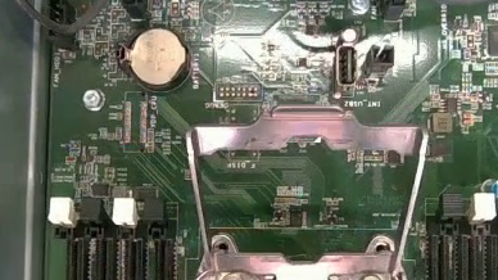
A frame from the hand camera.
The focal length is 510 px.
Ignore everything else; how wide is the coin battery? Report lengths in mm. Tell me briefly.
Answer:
Probably around 24mm.
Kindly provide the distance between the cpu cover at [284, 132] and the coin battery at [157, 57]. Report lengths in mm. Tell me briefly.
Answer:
Somewhere around 51mm.
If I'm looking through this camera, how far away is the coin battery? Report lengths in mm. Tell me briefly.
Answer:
176mm or so.
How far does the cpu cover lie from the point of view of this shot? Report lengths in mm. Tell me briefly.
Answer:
Depth: 179mm.
